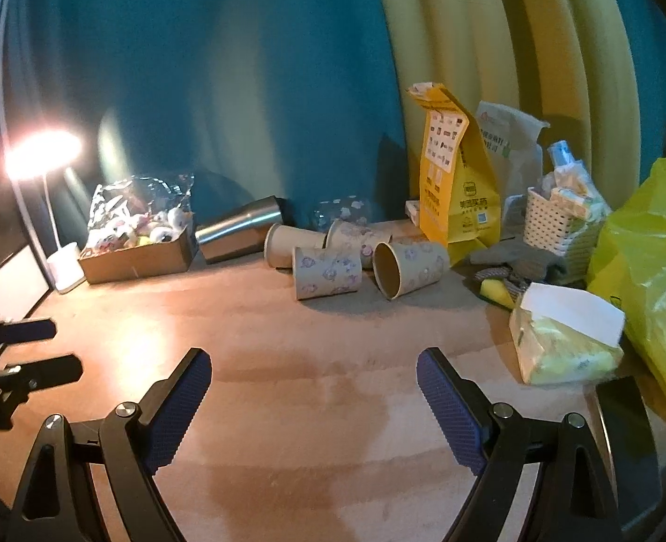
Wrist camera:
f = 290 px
**Depth of the spot at x=539, y=319 from the viewer? Round it. Tell me briefly.**
21 centimeters or so.

**Camera-to-steel tumbler range? Round it. Tell me briefly. Not visible? Then just say "N/A".**
Its depth is about 45 centimeters.

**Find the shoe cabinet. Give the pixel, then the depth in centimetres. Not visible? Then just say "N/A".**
N/A

**How much further from the camera does the open-mouthed cup at x=410, y=266 appear to be than the spot at x=301, y=472? Round it. Tell me briefly. Not visible? Then just say "N/A".**
13 centimeters more distance.

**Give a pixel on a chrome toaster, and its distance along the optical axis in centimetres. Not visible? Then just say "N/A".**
N/A

